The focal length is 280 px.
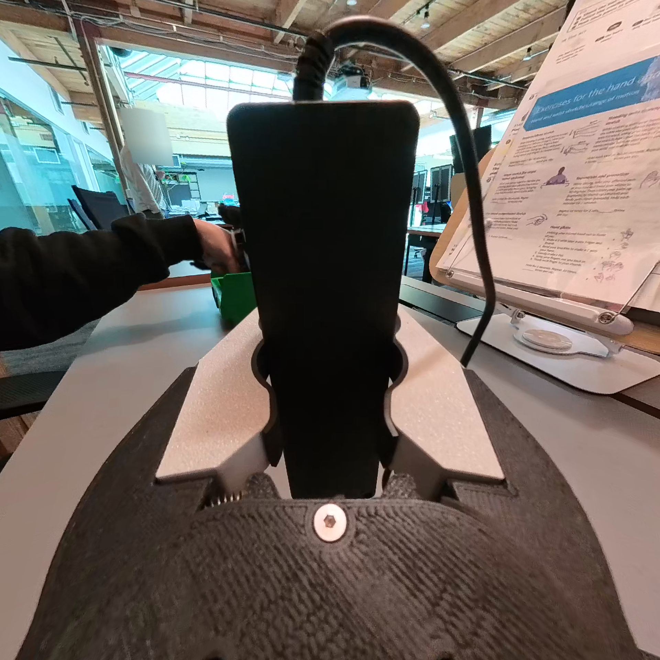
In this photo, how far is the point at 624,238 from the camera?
280mm

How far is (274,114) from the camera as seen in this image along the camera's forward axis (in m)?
0.07

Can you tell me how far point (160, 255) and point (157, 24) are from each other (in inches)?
215.77

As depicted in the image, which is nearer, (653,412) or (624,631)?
(624,631)

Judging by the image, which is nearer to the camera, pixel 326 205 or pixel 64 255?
pixel 326 205

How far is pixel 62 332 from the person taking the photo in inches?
15.58

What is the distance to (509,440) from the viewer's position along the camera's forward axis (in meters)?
0.07

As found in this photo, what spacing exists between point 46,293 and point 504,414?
506mm

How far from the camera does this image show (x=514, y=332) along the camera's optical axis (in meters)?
0.46

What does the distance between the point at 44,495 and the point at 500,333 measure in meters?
0.58

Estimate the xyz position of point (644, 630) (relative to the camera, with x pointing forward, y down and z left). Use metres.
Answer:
(0.146, 0.158, -0.166)

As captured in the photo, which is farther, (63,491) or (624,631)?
(63,491)

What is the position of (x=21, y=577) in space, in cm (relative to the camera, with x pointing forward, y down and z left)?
(16.8, 15.1, 18.8)

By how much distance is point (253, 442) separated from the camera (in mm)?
68

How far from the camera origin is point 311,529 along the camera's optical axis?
4.9cm

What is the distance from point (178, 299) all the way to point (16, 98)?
6179 mm

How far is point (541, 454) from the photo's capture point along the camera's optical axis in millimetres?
65

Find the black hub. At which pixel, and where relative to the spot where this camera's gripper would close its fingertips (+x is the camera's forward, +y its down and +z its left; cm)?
(323, 285), offset (-6.6, 0.1, 0.2)
